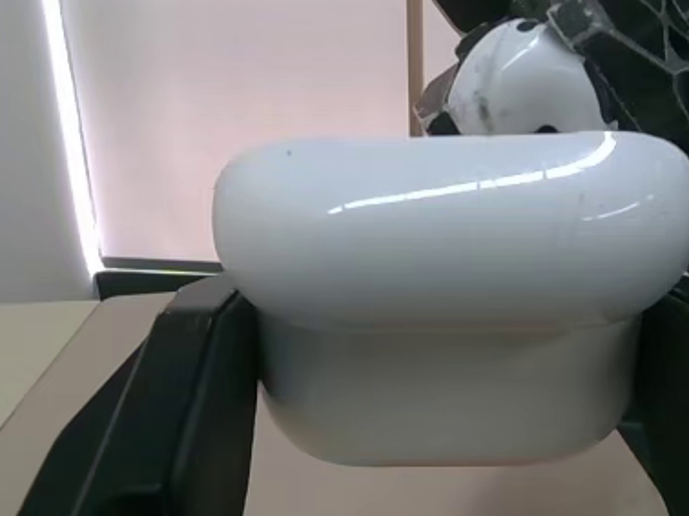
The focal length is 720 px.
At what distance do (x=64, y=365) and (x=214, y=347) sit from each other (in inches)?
23.12

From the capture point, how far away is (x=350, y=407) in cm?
9.3

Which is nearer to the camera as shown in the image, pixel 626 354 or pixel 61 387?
pixel 626 354

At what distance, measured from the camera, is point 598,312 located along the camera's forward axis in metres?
0.078

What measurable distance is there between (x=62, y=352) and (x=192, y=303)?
606 mm

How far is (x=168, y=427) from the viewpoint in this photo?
0.067 meters

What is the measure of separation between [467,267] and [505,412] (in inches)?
1.03

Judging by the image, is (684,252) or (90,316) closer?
(684,252)

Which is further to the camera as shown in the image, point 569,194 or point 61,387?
point 61,387

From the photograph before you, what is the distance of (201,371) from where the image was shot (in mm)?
74

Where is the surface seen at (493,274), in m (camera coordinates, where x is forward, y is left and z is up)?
(0.075, -0.016, -0.002)

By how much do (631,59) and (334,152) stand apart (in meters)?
0.047

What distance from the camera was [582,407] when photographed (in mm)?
89

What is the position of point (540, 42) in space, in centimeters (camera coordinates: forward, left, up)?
(10.2, -2.8, 3.1)

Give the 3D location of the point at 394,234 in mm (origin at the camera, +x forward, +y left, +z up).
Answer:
(74, -5, 2)

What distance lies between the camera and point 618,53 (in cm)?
9.8

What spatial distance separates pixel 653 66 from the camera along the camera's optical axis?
0.331 ft

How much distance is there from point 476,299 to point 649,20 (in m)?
0.058

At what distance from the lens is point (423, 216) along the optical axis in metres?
0.074

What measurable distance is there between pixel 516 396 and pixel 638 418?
1.7 cm

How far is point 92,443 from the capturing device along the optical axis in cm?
6.6
